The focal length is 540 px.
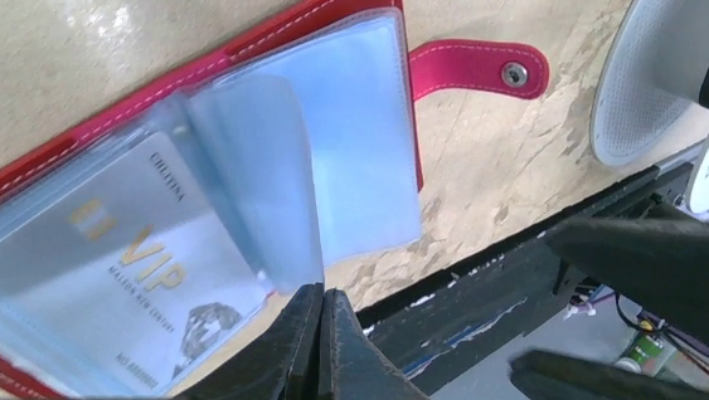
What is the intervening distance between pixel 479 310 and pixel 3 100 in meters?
0.30

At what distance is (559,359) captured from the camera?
12.5 centimetres

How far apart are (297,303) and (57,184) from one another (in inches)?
2.51

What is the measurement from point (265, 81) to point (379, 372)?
9.0 cm

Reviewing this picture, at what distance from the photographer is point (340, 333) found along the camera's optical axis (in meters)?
0.10

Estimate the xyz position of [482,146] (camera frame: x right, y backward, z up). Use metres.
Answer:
(0.062, -0.262, 0.026)

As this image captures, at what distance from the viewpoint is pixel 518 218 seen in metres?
0.34

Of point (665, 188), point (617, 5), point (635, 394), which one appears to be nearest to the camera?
point (635, 394)

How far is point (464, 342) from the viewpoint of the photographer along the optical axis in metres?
0.37

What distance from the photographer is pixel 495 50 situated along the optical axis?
0.19 m

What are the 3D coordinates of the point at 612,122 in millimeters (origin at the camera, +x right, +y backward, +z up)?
(163, -340, 49)

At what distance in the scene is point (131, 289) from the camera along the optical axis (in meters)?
0.15

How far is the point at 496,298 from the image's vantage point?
371mm

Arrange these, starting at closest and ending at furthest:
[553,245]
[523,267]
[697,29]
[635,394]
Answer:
[635,394], [553,245], [697,29], [523,267]

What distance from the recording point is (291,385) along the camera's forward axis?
81 mm

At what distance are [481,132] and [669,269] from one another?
0.13 m

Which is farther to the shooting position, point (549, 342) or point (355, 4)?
point (549, 342)

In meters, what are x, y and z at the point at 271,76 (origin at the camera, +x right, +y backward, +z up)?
(-0.023, -0.147, 0.034)

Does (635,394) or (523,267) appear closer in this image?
(635,394)

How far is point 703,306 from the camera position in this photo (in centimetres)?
14.6

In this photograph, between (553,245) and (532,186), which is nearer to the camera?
(553,245)

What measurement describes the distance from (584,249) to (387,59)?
0.08m

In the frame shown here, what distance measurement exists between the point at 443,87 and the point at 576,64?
0.11 metres
